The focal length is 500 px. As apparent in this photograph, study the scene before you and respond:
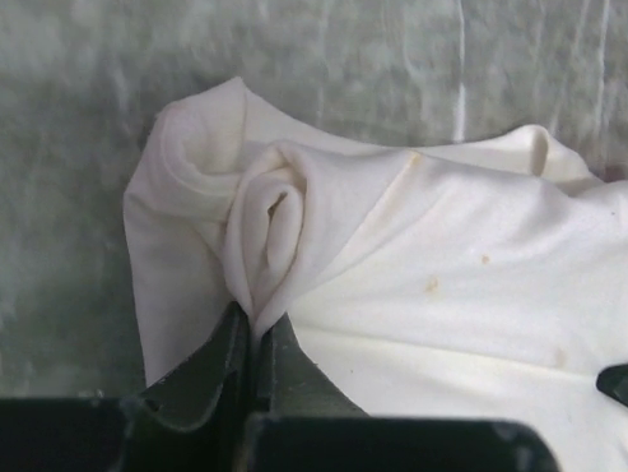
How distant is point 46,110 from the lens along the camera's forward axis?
12.2cm

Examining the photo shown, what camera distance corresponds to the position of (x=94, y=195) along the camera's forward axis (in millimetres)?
131

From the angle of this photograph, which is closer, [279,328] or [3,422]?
[3,422]

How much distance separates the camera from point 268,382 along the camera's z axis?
0.087 meters

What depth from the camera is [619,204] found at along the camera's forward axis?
0.224m

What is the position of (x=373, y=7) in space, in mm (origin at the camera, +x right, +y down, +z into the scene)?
(20, -77, 172)

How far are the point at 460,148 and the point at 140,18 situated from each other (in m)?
0.129

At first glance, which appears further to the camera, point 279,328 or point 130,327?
point 130,327

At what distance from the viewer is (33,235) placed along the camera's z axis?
0.407 feet

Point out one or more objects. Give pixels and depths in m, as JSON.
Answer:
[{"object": "cream t-shirt", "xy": [449, 267], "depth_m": 0.189}]

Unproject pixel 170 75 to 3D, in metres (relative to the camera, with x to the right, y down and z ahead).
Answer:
(-0.040, -0.044, 0.138)

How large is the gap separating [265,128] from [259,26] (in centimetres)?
3.0

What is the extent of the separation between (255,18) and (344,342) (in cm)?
10.9

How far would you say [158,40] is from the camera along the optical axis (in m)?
0.135

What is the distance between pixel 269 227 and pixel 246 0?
6.7 cm

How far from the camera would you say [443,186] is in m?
0.179

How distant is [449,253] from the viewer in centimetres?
18.7

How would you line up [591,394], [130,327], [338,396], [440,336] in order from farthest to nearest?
1. [591,394]
2. [440,336]
3. [130,327]
4. [338,396]
